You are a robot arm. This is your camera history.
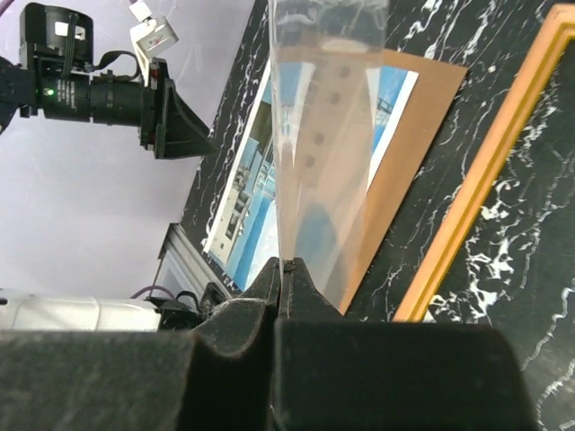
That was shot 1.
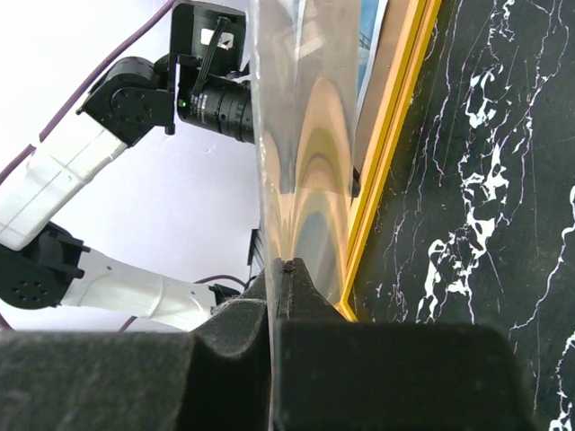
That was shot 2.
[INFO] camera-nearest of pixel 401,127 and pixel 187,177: pixel 401,127
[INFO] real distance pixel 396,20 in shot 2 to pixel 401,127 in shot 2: 4.4 inches
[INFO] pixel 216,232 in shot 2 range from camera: 35.1 inches
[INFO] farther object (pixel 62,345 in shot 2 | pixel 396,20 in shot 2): pixel 396,20 in shot 2
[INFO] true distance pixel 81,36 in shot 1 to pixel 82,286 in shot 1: 21.8 inches
